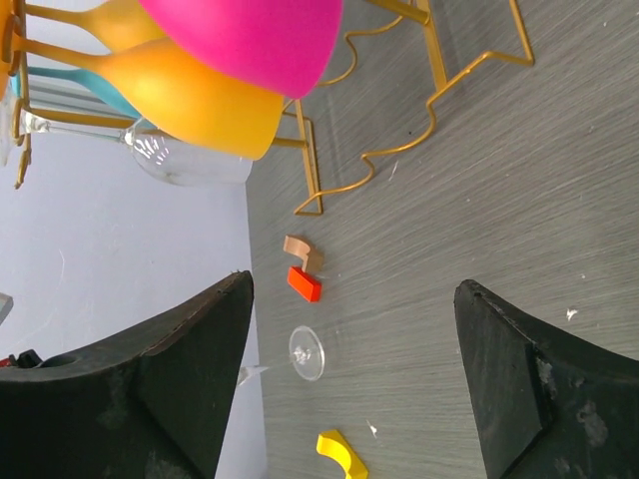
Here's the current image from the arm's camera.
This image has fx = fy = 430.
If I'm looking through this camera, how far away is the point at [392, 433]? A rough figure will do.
Roughly 46 centimetres.
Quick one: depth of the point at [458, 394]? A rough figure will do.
It's roughly 38 centimetres from the lens.
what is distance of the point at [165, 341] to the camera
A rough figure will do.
Roughly 9 centimetres.
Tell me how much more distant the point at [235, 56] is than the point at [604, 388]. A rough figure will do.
19 centimetres, approximately.
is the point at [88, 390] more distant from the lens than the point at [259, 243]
No.
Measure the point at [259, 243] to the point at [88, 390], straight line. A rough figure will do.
It's about 74 centimetres.
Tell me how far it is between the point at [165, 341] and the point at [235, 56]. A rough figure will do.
~20 centimetres
